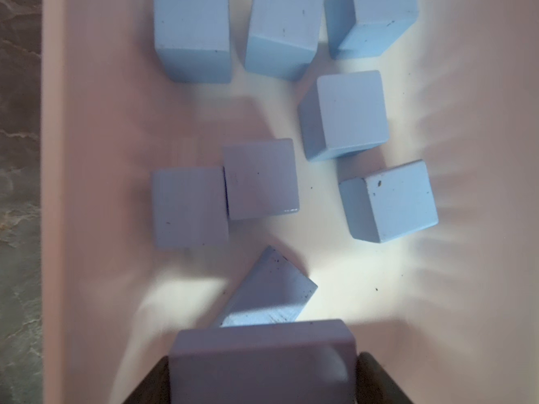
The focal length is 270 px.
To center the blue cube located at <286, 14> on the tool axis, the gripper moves 0.9 cm right and 10.6 cm up.
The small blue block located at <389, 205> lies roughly 8.1 cm from the fingertips.
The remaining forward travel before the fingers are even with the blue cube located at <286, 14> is 7.3 cm.
